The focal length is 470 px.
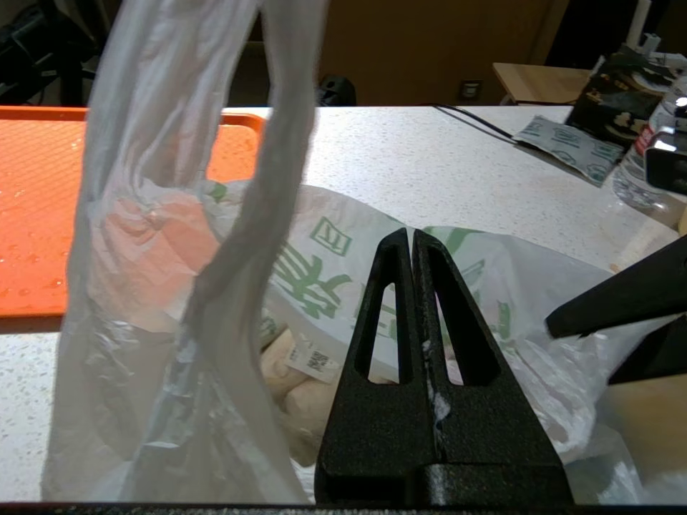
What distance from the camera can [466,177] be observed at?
0.58 metres

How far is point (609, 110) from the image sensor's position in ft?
2.04

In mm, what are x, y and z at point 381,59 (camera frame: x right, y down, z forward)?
(130, -680, 1585)

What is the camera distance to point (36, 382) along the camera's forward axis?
0.36m

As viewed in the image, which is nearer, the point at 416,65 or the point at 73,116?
the point at 73,116

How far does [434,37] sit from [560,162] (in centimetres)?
113.4

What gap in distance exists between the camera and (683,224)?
0.54 metres

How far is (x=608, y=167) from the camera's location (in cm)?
60.6

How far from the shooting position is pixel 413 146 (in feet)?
2.02

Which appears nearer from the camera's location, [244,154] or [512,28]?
[244,154]

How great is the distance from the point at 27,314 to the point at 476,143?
54.9 cm

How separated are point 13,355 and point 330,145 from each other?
403 mm

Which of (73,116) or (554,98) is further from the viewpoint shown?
(554,98)

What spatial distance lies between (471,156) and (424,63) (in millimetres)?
1158

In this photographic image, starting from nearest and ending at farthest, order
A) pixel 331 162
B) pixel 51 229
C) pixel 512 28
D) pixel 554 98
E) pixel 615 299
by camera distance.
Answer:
1. pixel 615 299
2. pixel 51 229
3. pixel 331 162
4. pixel 554 98
5. pixel 512 28

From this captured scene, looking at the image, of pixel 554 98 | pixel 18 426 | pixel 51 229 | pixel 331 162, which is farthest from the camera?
pixel 554 98

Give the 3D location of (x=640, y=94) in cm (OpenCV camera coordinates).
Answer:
(40.2, -22.1, 60.1)

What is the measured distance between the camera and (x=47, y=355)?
1.245 ft

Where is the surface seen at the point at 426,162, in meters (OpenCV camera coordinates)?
(0.108, -0.124, 0.597)

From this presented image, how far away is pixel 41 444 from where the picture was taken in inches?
13.17

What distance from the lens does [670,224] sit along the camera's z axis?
548 millimetres

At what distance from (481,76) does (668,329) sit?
1.67 metres

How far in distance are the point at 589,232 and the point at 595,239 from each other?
1.1cm
